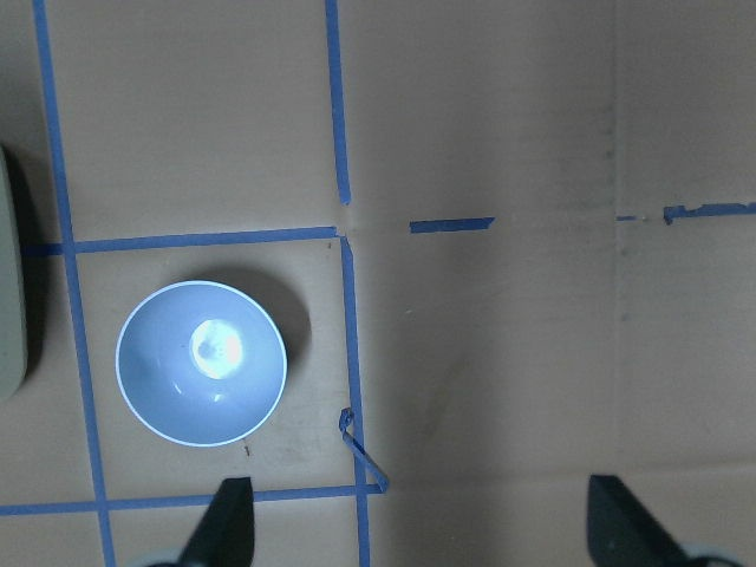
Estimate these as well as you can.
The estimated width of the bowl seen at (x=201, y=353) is 5.4 inches.
